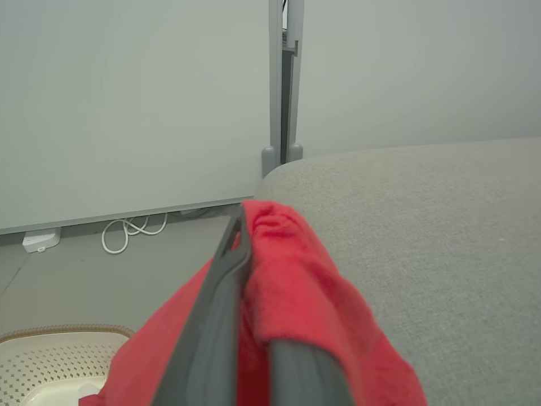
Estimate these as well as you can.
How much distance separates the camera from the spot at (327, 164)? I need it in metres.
0.455m
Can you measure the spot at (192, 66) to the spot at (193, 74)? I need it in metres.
0.016m
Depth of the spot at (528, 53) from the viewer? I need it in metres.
0.751m
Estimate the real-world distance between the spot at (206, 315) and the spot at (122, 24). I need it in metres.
0.677m
